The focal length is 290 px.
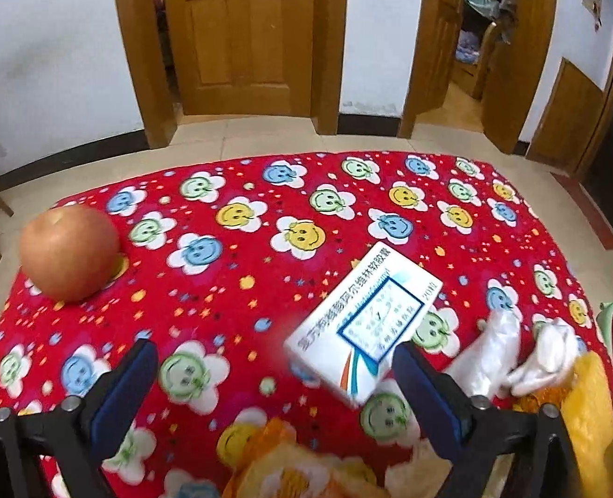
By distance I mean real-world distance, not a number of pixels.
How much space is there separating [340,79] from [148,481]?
144.7 centimetres

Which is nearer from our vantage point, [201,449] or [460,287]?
[201,449]

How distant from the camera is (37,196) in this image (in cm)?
106.1

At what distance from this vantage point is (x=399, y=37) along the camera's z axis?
3.325 ft

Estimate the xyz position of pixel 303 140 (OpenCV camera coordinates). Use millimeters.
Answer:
(-6, -541, 1362)

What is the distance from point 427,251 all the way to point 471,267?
40 millimetres

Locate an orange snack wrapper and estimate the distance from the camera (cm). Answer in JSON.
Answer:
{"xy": [313, 488], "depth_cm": 8.8}

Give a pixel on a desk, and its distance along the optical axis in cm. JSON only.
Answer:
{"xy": [234, 185], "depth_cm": 23.7}

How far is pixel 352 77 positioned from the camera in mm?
1176

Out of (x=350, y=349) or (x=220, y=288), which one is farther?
(x=220, y=288)

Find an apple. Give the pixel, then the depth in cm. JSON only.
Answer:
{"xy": [68, 253], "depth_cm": 13.2}

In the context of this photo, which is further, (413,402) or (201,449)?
(201,449)

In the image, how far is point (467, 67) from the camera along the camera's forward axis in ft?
7.72

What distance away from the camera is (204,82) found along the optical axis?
1367 mm

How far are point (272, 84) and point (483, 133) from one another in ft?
5.12

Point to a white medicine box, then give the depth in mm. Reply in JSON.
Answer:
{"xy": [362, 321], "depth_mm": 143}

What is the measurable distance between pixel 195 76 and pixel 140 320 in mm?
1659

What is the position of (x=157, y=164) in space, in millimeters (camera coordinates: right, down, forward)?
(-706, -415, 1203)

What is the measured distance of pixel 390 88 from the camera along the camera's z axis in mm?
1232

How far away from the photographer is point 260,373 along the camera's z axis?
0.14 metres

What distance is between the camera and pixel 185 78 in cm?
133.6
